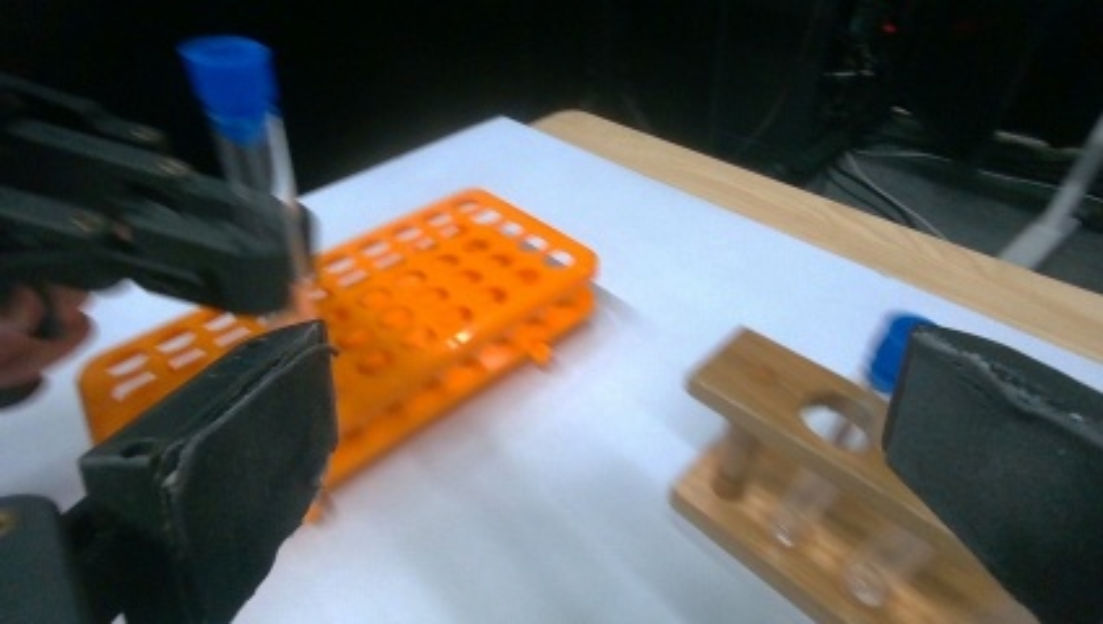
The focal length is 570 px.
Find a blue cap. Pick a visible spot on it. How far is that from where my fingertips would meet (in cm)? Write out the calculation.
Where the fingertips would meet: pixel (595, 344), depth ≈ 11.2 cm
Blue cap: pixel (227, 61), depth ≈ 12.6 cm
Ahead = object depth − fingertip depth = 12.6 − 11.2 = 1.4 cm
Right of the fingertips ≈ -8.2 cm
Down from the fingertips ≈ -6.3 cm
Distance = √(ahead² + right² + down²) = √(1.4² + (-8.2)² + (-6.3)²) = 10.4 cm
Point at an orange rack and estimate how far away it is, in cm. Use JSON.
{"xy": [448, 292], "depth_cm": 29.8}
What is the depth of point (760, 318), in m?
0.34
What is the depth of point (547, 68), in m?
1.51
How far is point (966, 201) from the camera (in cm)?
154.1
